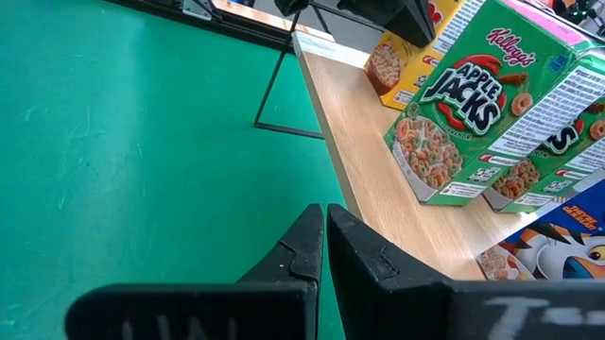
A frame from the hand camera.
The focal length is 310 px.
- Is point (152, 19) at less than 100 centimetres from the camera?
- Yes
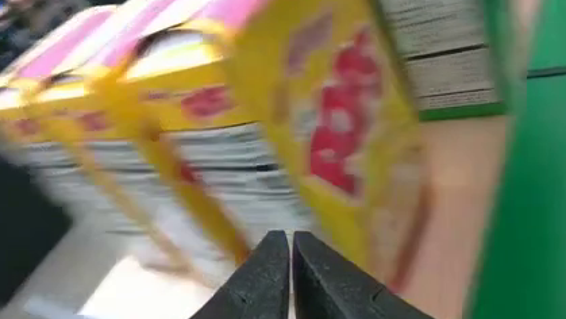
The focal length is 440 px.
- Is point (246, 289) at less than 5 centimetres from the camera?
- No
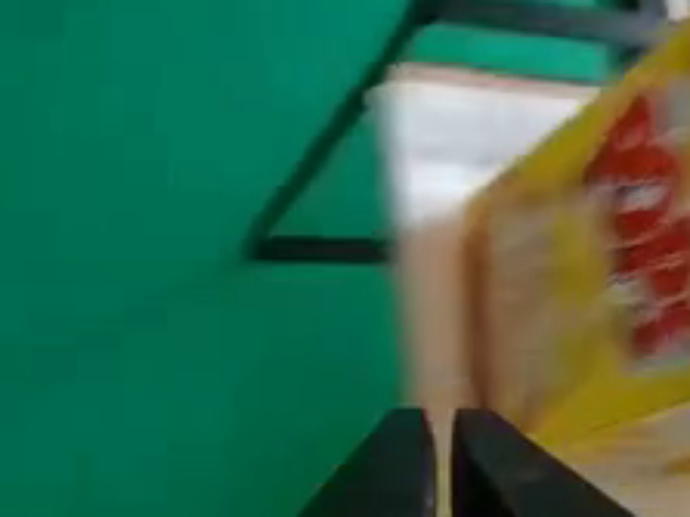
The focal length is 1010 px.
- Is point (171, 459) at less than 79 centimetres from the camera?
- Yes
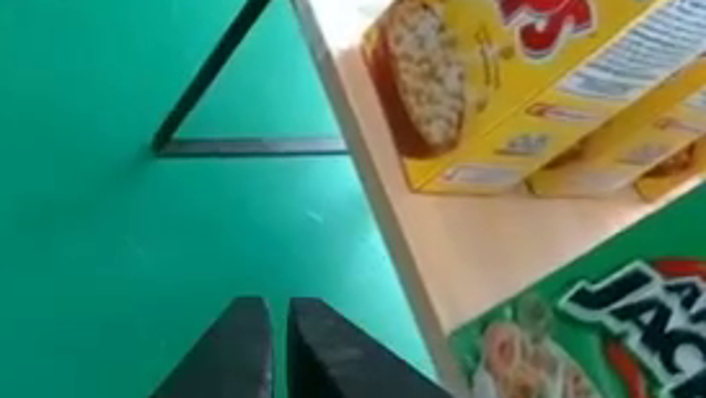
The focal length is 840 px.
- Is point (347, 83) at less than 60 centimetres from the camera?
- Yes
